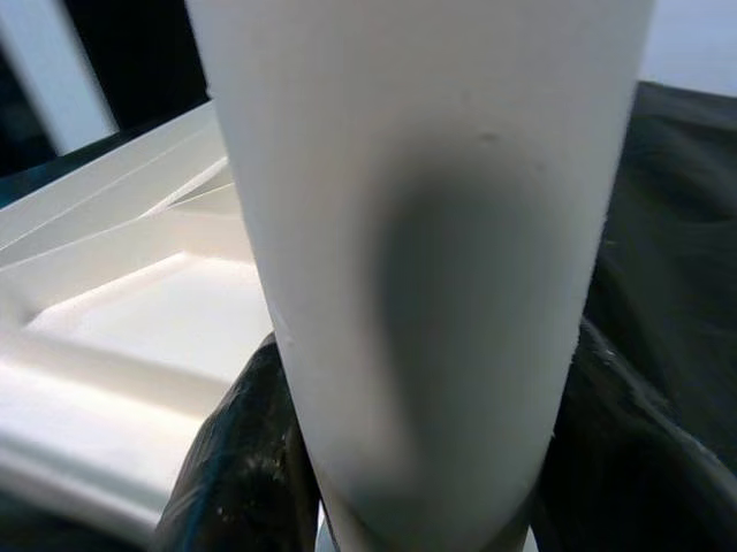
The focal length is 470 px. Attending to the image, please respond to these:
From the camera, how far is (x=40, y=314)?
0.818ft

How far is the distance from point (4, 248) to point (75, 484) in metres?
0.169

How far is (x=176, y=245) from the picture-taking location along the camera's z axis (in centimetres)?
29.9

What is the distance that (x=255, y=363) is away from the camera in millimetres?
69

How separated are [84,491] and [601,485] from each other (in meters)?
0.186

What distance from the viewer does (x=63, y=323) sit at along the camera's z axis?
0.799 ft

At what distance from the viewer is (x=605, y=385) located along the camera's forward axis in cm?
6.1

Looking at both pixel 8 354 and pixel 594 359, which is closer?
pixel 594 359

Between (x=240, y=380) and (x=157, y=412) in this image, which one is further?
(x=157, y=412)

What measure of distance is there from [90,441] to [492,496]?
0.620 feet

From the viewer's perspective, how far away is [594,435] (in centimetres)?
5.8

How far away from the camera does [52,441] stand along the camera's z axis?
0.624 feet

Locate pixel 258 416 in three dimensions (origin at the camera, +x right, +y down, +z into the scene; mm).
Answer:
(-14, 19, 61)

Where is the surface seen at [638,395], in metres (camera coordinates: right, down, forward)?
(0.035, 0.016, 0.060)

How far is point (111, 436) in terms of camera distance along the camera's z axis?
0.627 feet
